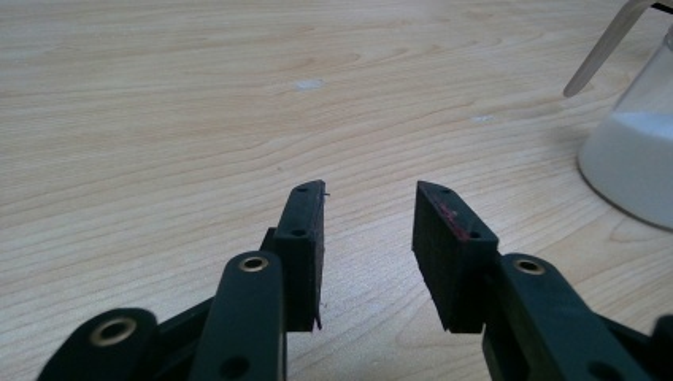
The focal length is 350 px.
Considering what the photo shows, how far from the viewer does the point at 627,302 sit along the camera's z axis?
147 mm

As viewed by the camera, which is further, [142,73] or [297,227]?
[142,73]

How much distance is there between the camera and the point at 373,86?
25.9 centimetres

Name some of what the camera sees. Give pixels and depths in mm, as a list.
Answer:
- jar [635, 157]: 181 mm

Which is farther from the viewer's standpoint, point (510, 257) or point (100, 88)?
point (100, 88)

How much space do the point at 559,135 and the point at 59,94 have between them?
32.9cm

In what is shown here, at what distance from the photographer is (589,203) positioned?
190mm

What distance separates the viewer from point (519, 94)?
27.3 centimetres

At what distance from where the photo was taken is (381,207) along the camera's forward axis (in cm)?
17.3

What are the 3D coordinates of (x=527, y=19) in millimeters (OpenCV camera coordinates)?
(228, -204, 408)

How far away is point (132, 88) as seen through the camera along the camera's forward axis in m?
0.23

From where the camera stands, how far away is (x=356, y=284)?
142mm

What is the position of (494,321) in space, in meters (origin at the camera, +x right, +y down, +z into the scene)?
(0.032, 0.026, 0.069)

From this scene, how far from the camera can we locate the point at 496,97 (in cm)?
26.5

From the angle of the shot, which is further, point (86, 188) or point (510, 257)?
point (86, 188)

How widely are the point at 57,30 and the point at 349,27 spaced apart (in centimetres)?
24.7

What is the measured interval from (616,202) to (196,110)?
25.1 cm

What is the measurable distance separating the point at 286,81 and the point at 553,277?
225mm
